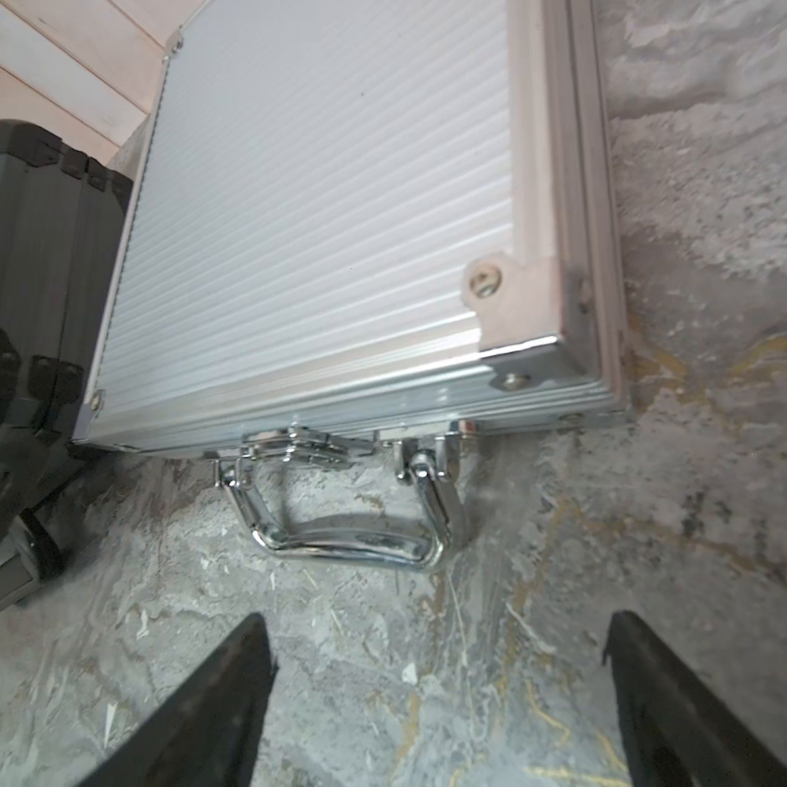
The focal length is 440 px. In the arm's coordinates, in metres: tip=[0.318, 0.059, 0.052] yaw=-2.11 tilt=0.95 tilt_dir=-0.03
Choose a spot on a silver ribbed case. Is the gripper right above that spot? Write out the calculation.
Silver ribbed case: pixel (317, 205)
Where the gripper would land: (530, 615)
Error right in the image ≈ -0.033 m
Error up in the image ≈ 0.107 m
Image right, in the arm's axes = (cos(yaw), sin(yaw)) = (cos(-2.11), sin(-2.11)) = (-0.513, -0.858)
Image up, in the arm's axes = (-sin(yaw), cos(yaw)) = (0.858, -0.513)
Move = error right × image right + error up × image up = -0.033 × (-0.513, -0.858) + 0.107 × (0.858, -0.513) = (0.109, -0.027) m
Goal = tip + move = (0.318, 0.059) + (0.109, -0.027) = (0.427, 0.032) m
Length of the move = √(0.109² + (-0.027)²) = 0.112 m
Lined up (within 0.02 m)? 0.112 ≥ 0.02, so no
